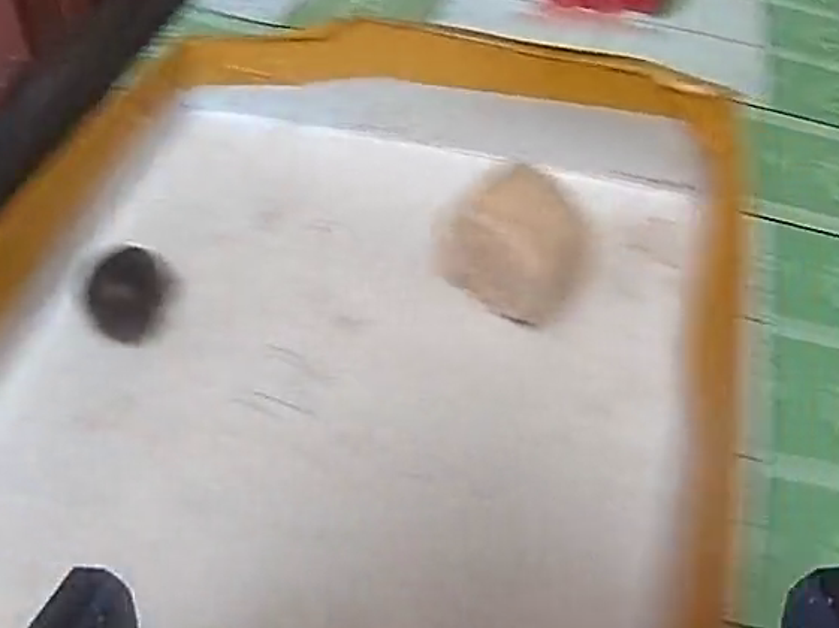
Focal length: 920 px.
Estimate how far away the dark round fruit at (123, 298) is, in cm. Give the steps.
Actual size ~ 2.5 cm
Opposite edges: (109, 336), (143, 249)
Size in the image = sqrt((143 - 109)**2 + (336 - 249)**2) = 93 px
Distance from the camera = focal length * actual size / size in the image = 920 * 2.5 / 93 = 24.7 cm
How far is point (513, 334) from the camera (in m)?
0.246
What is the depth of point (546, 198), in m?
0.236
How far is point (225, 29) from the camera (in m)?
0.342
